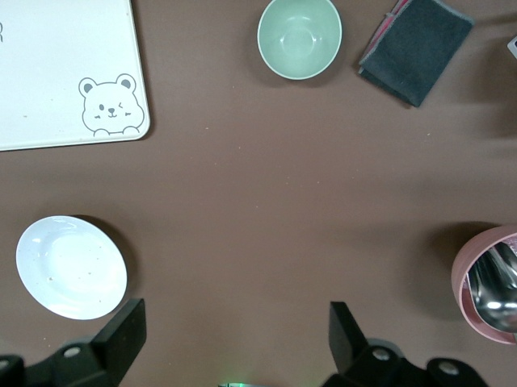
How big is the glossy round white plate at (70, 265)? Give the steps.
Actual size ~ 22.5 cm
Edge pixels: (30, 226), (113, 309)
Size in the image = sqrt((113 - 30)**2 + (309 - 226)**2) = 117 px
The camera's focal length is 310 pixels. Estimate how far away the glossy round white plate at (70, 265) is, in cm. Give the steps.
Depth = focal length * actual size / size in the image = 310 * 22.5 / 117 = 59.6 cm
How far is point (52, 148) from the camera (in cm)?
57.9
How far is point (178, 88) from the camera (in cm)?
53.1
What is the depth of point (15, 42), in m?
0.53
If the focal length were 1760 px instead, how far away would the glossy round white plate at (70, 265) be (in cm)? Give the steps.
Depth = focal length * actual size / size in the image = 1760 * 22.5 / 117 = 338.5 cm
